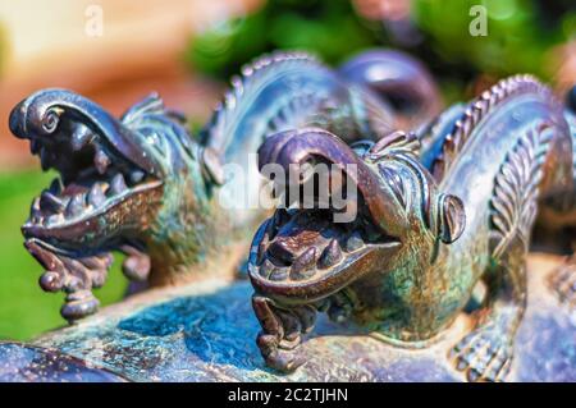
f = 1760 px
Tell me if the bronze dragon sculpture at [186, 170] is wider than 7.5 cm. yes
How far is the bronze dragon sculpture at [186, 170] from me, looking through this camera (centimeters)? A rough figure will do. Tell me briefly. It's about 110 cm away.
